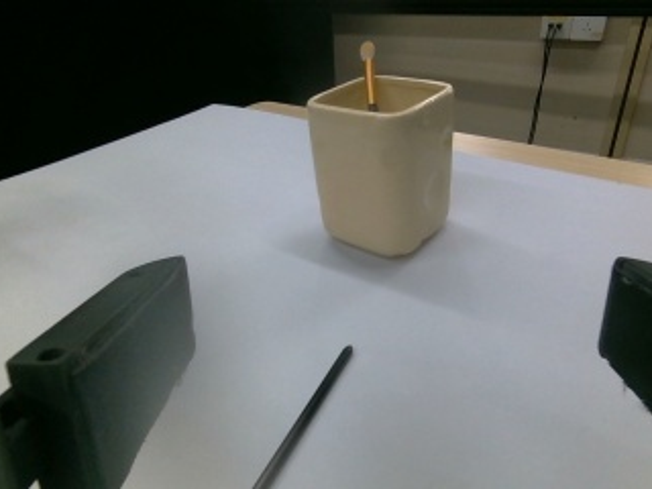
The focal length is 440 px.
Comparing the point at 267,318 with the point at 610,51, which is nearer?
the point at 267,318

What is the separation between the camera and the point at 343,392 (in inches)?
9.22

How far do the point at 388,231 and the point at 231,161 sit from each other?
274mm

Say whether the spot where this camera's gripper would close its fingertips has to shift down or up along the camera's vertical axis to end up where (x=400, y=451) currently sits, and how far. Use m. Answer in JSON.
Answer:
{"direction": "down", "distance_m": 0.090}

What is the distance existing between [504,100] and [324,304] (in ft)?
4.586

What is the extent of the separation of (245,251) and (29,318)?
0.502ft

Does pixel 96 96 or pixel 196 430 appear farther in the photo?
pixel 96 96

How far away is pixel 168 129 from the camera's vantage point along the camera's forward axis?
2.107 feet

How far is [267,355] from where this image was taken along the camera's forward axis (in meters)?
0.263

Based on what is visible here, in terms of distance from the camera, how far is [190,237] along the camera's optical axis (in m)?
0.386

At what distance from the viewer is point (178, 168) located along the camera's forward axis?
1.699 feet

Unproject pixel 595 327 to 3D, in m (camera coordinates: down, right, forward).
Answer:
(0.048, 0.158, 0.248)

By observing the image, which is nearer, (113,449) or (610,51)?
(113,449)

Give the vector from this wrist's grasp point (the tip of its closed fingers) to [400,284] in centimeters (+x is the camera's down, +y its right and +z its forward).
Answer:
(2.1, 3.5, 19.1)

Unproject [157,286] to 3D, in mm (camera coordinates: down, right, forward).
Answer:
(7, -30, 81)

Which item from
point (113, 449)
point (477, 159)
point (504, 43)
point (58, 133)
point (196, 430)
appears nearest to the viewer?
point (113, 449)

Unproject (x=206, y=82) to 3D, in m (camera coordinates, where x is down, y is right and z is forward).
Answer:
(-0.421, -0.307, 1.169)

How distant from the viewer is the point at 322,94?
311 millimetres

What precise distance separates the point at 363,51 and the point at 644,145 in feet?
4.328

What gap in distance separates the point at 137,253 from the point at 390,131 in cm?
23.5

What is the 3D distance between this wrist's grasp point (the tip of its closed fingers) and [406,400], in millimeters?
138

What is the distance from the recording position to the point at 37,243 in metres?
0.406

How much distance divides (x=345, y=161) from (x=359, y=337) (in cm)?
11.5

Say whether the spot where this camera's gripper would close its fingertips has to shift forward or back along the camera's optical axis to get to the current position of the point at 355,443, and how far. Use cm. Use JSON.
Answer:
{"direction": "forward", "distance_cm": 9.8}

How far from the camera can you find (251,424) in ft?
0.740

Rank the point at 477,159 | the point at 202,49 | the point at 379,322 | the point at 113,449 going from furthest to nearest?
1. the point at 202,49
2. the point at 477,159
3. the point at 379,322
4. the point at 113,449

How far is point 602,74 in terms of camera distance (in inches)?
48.79
